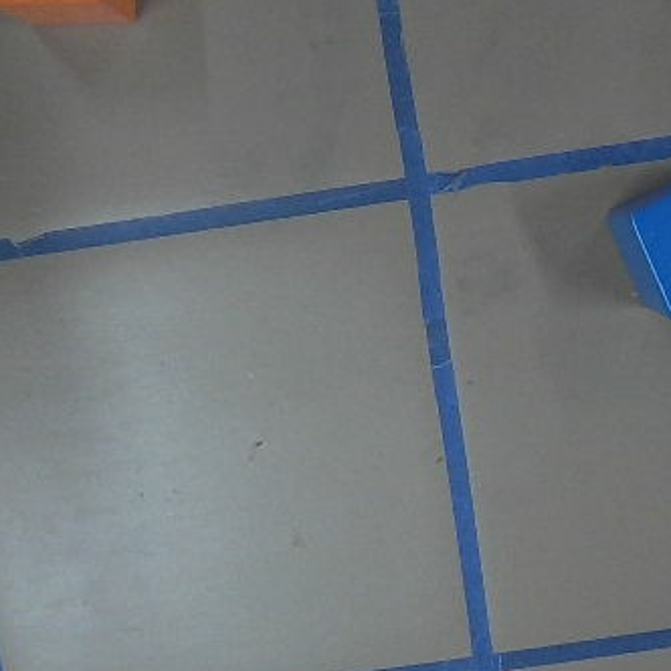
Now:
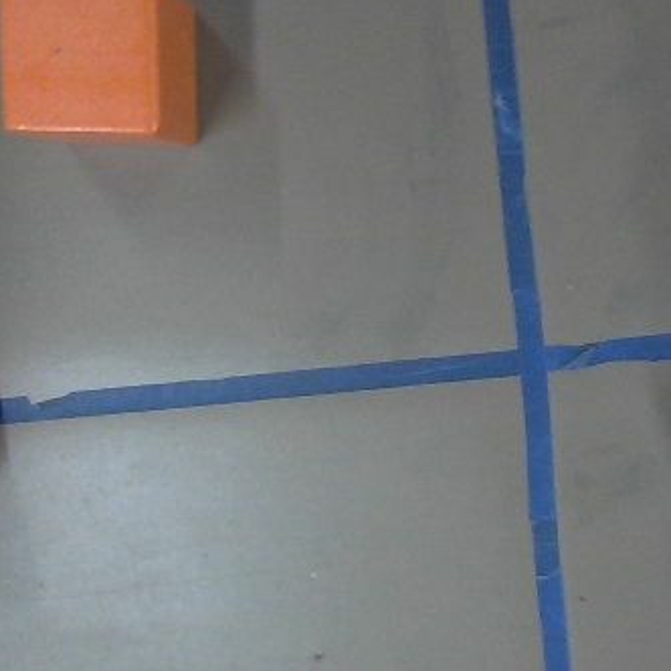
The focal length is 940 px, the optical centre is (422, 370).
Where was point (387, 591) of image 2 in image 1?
[312, 385]
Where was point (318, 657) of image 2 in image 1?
[259, 444]
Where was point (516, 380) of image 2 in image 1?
[405, 204]
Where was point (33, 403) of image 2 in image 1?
[14, 243]
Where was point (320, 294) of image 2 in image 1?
[242, 139]
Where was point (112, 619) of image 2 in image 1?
[88, 421]
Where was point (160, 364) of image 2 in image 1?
[116, 205]
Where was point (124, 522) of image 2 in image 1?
[94, 339]
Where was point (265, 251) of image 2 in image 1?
[196, 106]
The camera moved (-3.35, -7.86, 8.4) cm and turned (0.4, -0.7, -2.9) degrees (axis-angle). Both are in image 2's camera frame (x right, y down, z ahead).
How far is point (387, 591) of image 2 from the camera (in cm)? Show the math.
Match in image 1: (312, 385)
Lens distortion: small
With the camera's turn undone = (312, 385) rotated by (-0.4, 0.7, 2.9) degrees = (323, 386)
Disparity in y = 386 - 591 = -205 px
Pixels from centre = 386 - 370 = 16 px
Depth = (focal length · move down - pixels from centre · move ahead) / disparity = (940 · (-7.86) - 16 · 8.4) / (-205) = (-7388.4 - 134.4) / (-205) = -7522.8 / (-205) = 36.7 cm
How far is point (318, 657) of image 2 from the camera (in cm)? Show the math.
Match in image 1: (259, 444)
Lens distortion: small
With the camera's turn undone = (259, 444) rotated by (-0.4, 0.7, 2.9) degrees = (267, 442)
Disparity in y = 442 - 657 = -215 px
Pixels from centre = 442 - 370 = 72 px
Depth = (focal length · move down - pixels from centre · move ahead) / disparity = (940 · (-7.86) - 72 · 8.4) / (-215) = (-7388.4 - 604.8) / (-215) = -7993.2 / (-215) = 37.2 cm
